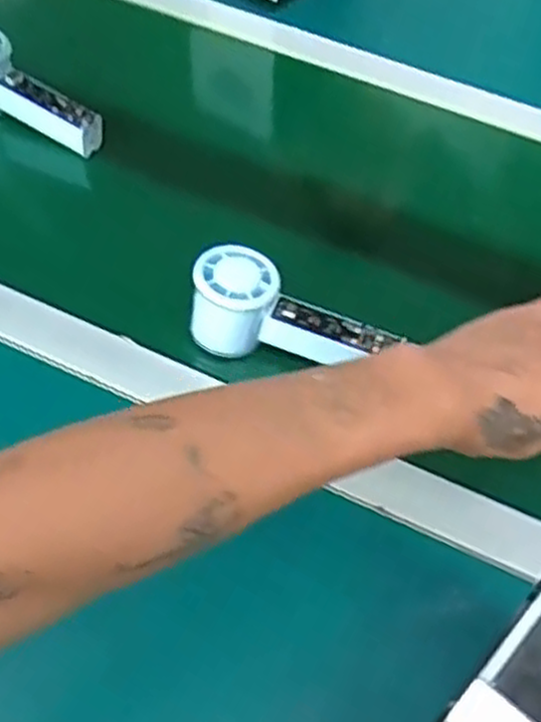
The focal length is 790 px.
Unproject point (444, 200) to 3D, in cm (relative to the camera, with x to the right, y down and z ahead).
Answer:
(27.4, -25.2, 125.5)

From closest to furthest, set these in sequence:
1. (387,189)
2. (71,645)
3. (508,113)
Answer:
1. (71,645)
2. (508,113)
3. (387,189)

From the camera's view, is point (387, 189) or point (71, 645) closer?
point (71, 645)

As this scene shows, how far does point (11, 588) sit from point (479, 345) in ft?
0.85

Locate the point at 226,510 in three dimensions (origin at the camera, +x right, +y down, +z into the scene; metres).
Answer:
(-0.018, 0.062, 0.327)

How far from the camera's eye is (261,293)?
1.752 ft

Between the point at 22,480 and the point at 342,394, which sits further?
the point at 342,394

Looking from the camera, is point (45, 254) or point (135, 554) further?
point (45, 254)

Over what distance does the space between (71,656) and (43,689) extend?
2.2 cm

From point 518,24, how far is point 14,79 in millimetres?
560

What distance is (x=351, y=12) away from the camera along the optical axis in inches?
34.67

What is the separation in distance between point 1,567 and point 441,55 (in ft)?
2.44

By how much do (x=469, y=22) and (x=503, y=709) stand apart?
81.5 cm

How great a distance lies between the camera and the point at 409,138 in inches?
49.33

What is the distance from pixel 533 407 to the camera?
414 mm

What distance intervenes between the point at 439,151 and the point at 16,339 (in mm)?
820

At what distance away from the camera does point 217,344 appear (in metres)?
0.56

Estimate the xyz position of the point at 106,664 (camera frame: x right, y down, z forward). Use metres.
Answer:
(-0.095, 0.177, 0.457)

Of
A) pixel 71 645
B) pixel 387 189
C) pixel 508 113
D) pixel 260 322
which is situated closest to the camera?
pixel 71 645

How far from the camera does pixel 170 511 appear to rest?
0.31 meters

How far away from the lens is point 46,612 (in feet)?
0.97

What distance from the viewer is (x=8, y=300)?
61.7 cm

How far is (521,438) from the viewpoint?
1.372ft
